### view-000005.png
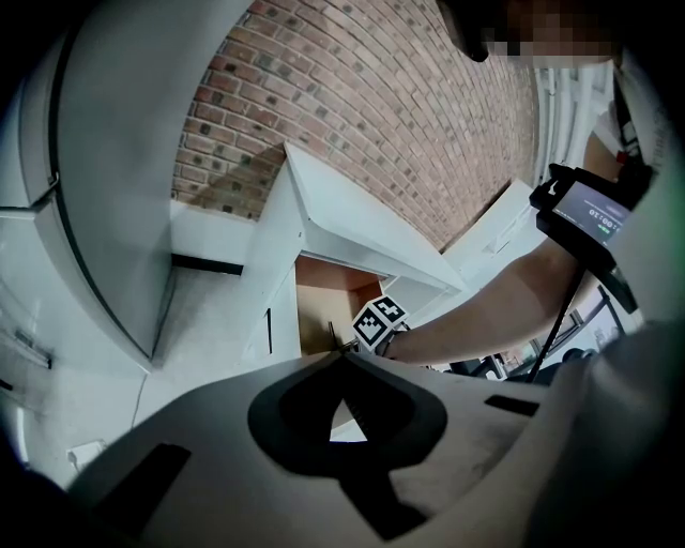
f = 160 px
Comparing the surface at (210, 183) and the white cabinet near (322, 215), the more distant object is the surface at (210, 183).
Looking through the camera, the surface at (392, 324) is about 25.0cm away.
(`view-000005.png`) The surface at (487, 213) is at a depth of 128.6cm.
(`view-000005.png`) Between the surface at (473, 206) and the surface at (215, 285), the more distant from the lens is the surface at (473, 206).
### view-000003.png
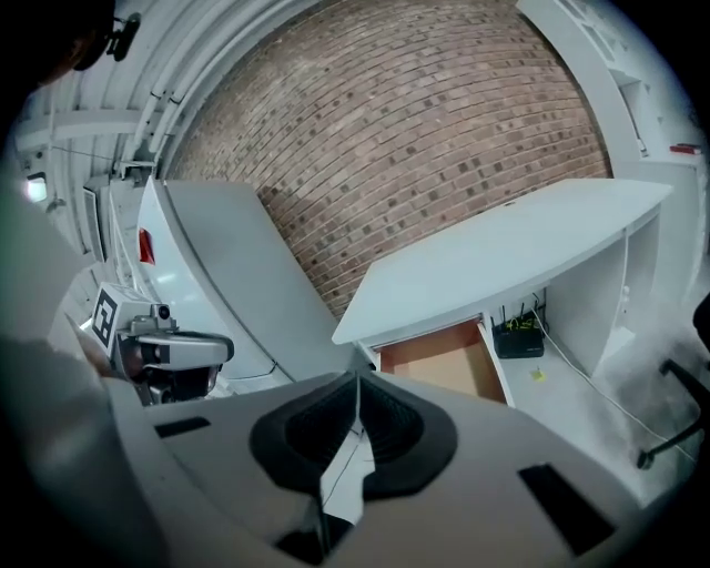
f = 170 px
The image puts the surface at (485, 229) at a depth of 49.8cm.
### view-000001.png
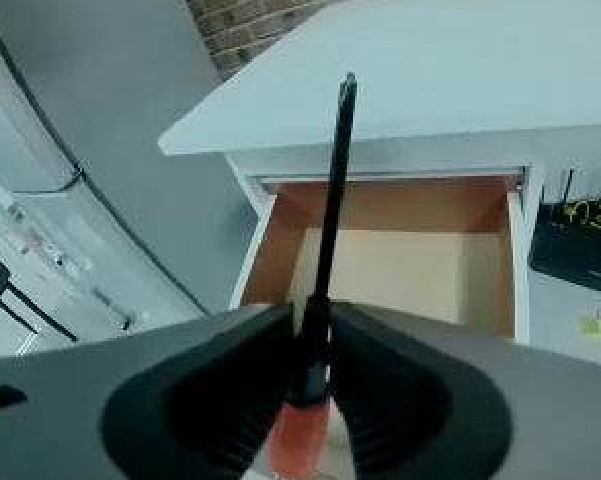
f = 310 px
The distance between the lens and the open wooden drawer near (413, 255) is 40.1cm.
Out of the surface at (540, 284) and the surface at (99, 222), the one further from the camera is the surface at (540, 284).
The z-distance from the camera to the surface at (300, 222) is 46.4cm.
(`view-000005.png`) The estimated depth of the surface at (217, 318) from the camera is 69.2cm.
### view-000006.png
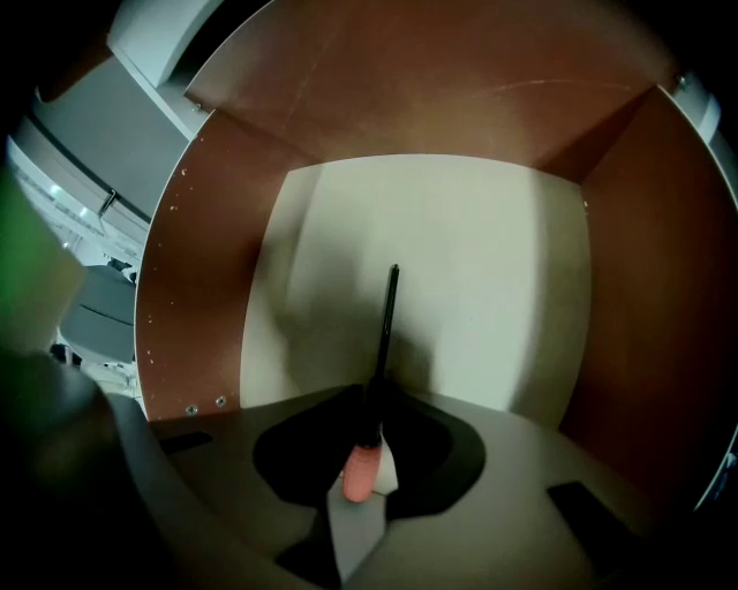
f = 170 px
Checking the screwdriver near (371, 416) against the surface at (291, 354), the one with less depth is the screwdriver near (371, 416).
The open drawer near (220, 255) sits 11.6cm from the camera.
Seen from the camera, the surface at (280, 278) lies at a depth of 14.3cm.
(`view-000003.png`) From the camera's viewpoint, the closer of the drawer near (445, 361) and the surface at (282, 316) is the drawer near (445, 361).
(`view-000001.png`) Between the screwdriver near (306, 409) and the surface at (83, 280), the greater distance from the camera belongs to the surface at (83, 280).
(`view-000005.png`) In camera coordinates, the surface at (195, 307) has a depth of 64.0cm.
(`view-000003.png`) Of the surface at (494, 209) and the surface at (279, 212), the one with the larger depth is the surface at (279, 212).
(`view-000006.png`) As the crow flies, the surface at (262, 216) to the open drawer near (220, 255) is 5.5cm.
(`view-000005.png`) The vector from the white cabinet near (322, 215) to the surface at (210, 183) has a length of 70.1cm.
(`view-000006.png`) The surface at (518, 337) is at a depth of 9.2cm.
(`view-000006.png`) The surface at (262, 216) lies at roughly 14.2cm from the camera.
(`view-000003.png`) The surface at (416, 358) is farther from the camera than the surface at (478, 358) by 9.8cm.
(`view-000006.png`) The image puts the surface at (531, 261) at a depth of 9.3cm.
